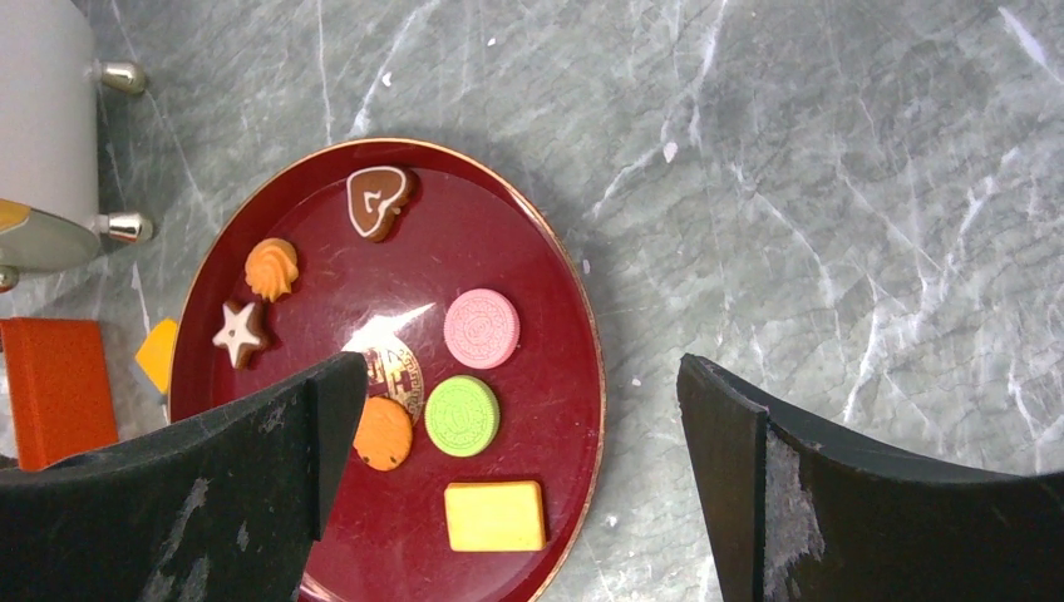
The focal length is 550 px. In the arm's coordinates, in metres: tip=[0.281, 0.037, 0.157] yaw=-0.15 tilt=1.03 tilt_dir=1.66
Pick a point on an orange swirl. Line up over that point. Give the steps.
Orange swirl: at (271, 272)
Where the gripper would land: (636, 364)
Offset right in the picture ≈ -0.237 m
Offset up in the picture ≈ 0.059 m
Picture right, in the arm's axes = (cos(yaw), sin(yaw)) = (cos(-0.15), sin(-0.15)) = (0.989, -0.149)
Picture up, in the arm's axes = (-sin(yaw), cos(yaw)) = (0.149, 0.989)
Move = offset right × picture right + offset up × picture up = -0.237 × (0.989, -0.149) + 0.059 × (0.149, 0.989) = (-0.226, 0.094) m
New position = tip + move = (0.281, 0.037) + (-0.226, 0.094) = (0.055, 0.131) m
Length of the move = √((-0.226)² + 0.094²) = 0.245 m
Already lined up (within 0.02 m)? 0.245 ≥ 0.02, so no
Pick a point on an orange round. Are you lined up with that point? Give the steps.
Orange round: at (385, 427)
Where the gripper would land: (636, 364)
Offset right in the picture ≈ -0.148 m
Offset up in the picture ≈ -0.038 m
Picture right, in the arm's axes = (cos(yaw), sin(yaw)) = (cos(-0.15), sin(-0.15)) = (0.989, -0.149)
Picture up, in the arm's axes = (-sin(yaw), cos(yaw)) = (0.149, 0.989)
Move = offset right × picture right + offset up × picture up = -0.148 × (0.989, -0.149) + (-0.038) × (0.149, 0.989) = (-0.152, -0.016) m
New position = tip + move = (0.281, 0.037) + (-0.152, -0.016) = (0.129, 0.021) m
Length of the move = √((-0.152)² + (-0.016)²) = 0.153 m
Lined up (within 0.02 m)? 0.153 ≥ 0.02, so no
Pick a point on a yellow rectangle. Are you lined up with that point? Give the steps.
Yellow rectangle: at (493, 508)
Where the gripper would land: (636, 364)
Offset right in the picture ≈ -0.075 m
Offset up in the picture ≈ -0.077 m
Picture right, in the arm's axes = (cos(yaw), sin(yaw)) = (cos(-0.15), sin(-0.15)) = (0.989, -0.149)
Picture up, in the arm's axes = (-sin(yaw), cos(yaw)) = (0.149, 0.989)
Move = offset right × picture right + offset up × picture up = -0.075 × (0.989, -0.149) + (-0.077) × (0.149, 0.989) = (-0.086, -0.065) m
New position = tip + move = (0.281, 0.037) + (-0.086, -0.065) = (0.195, -0.028) m
Length of the move = √((-0.086)² + (-0.065)²) = 0.108 m
Lined up (within 0.02 m)? 0.108 ≥ 0.02, so no
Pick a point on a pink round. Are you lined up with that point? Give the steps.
Pink round: at (482, 326)
Where the gripper would land: (636, 364)
Offset right in the picture ≈ -0.083 m
Offset up in the picture ≈ 0.021 m
Picture right, in the arm's axes = (cos(yaw), sin(yaw)) = (cos(-0.15), sin(-0.15)) = (0.989, -0.149)
Picture up, in the arm's axes = (-sin(yaw), cos(yaw)) = (0.149, 0.989)
Move = offset right × picture right + offset up × picture up = -0.083 × (0.989, -0.149) + 0.021 × (0.149, 0.989) = (-0.079, 0.033) m
New position = tip + move = (0.281, 0.037) + (-0.079, 0.033) = (0.202, 0.070) m
Length of the move = √((-0.079)² + 0.033²) = 0.086 m
Lined up (within 0.02 m)? 0.086 ≥ 0.02, so no
